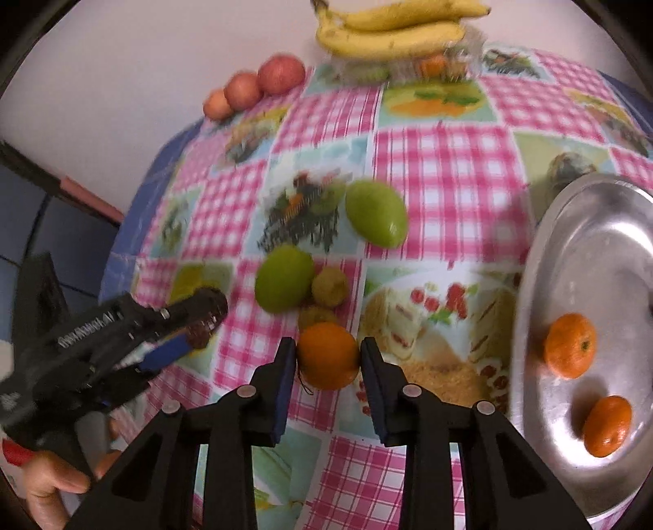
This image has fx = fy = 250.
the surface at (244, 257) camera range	232 millimeters
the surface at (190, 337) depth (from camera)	176 millimeters
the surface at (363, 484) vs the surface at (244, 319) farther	the surface at (244, 319)
